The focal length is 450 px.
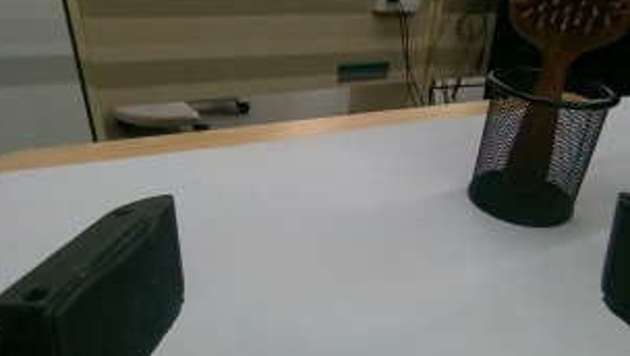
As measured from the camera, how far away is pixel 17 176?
14.50 inches

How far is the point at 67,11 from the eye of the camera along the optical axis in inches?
47.65

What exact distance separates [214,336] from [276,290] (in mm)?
44

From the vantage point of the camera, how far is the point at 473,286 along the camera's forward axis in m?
0.265

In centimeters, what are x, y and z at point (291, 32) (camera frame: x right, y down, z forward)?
(-7.4, -47.6, 148.2)

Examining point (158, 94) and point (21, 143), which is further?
point (158, 94)

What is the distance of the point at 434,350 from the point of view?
0.221m

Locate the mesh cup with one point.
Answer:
[541,158]

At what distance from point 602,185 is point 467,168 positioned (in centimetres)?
11.9

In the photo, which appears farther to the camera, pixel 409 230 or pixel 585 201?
pixel 585 201

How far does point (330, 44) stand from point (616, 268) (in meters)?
1.546

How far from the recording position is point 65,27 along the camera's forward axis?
47.80 inches

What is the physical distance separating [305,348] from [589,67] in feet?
4.186

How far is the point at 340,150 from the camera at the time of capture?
1.434ft

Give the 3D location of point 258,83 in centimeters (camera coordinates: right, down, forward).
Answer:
(-18.7, -31.6, 152.9)

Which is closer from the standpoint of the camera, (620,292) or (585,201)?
(620,292)

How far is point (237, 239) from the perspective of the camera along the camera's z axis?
30.3 cm

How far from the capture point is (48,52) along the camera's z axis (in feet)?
4.012
